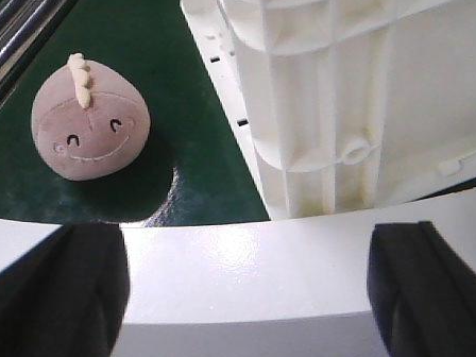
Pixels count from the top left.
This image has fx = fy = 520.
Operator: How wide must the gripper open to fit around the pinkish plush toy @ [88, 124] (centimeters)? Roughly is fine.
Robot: Approx. 8 cm
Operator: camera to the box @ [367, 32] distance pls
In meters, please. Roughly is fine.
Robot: Approx. 0.23 m
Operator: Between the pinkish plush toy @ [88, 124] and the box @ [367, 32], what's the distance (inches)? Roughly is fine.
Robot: Approx. 8 in
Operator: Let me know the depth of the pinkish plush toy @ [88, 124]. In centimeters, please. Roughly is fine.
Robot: Approx. 36 cm
